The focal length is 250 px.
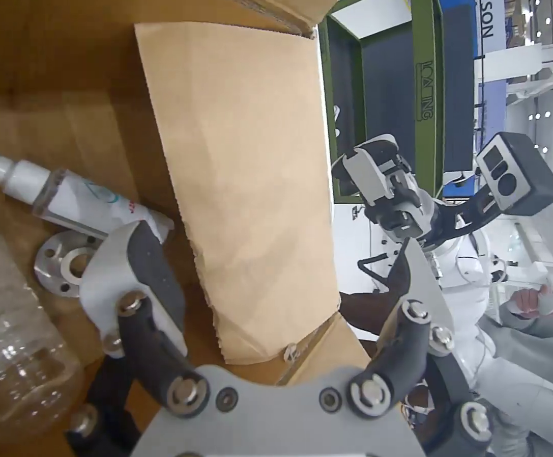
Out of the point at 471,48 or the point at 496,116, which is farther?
the point at 496,116

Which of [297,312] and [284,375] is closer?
[284,375]

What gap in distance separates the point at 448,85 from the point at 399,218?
1.069 m

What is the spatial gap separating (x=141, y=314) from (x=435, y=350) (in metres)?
0.096

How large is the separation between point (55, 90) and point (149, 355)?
213 millimetres

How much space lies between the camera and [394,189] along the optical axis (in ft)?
0.703

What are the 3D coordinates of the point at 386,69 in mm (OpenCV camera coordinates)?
(481, -692, 1021)

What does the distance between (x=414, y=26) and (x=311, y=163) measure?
2.588ft

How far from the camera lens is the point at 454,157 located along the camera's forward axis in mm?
976

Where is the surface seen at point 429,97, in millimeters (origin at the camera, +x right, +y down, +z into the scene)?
(445, -380, 676)

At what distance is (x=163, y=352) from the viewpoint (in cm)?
6.9

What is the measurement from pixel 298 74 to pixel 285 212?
99mm

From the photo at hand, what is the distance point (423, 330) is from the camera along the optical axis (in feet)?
0.245

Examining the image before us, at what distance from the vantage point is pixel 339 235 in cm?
214.2

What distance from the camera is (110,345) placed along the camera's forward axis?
0.077 m

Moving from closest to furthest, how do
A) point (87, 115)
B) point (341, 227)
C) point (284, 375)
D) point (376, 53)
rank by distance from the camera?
1. point (284, 375)
2. point (87, 115)
3. point (376, 53)
4. point (341, 227)

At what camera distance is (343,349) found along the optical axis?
0.661ft

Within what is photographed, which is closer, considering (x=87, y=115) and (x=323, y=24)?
(x=87, y=115)

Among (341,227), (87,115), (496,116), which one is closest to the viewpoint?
(87,115)

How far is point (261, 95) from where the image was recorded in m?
0.157

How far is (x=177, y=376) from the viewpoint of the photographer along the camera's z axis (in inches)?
2.43

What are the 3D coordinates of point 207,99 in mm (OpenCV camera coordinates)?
(-40, -75, 140)

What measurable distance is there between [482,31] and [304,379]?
4553 mm
